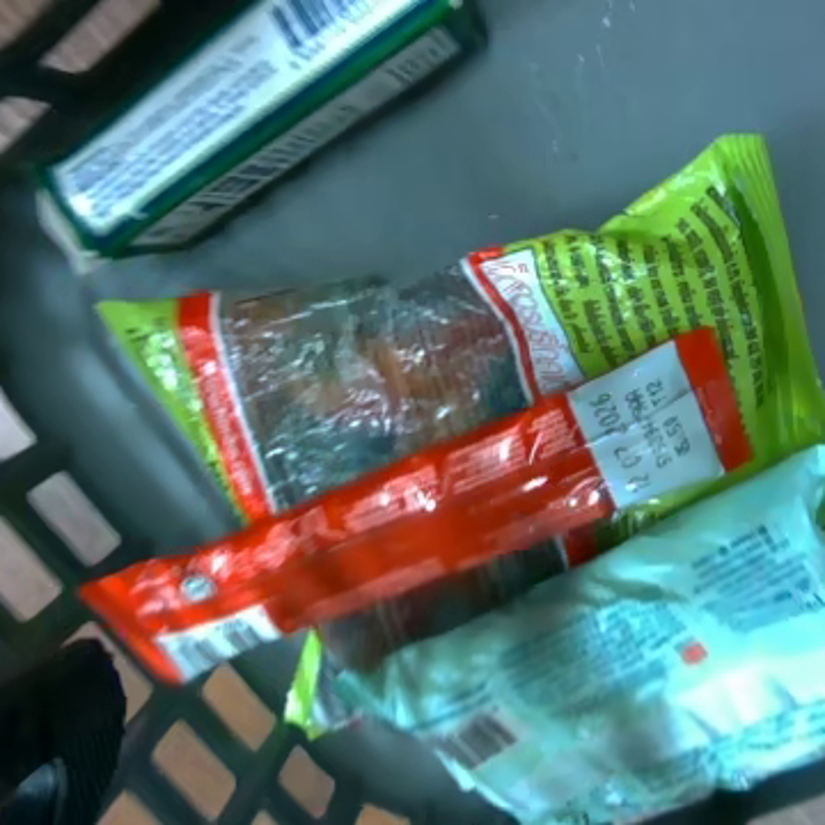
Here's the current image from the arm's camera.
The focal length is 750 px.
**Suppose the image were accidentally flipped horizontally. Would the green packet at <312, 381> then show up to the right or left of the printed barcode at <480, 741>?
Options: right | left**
right

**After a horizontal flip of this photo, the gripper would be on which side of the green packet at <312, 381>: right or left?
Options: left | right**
left

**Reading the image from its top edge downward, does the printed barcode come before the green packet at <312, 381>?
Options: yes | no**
no

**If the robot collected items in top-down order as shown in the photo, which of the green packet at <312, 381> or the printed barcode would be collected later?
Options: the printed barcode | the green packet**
the printed barcode

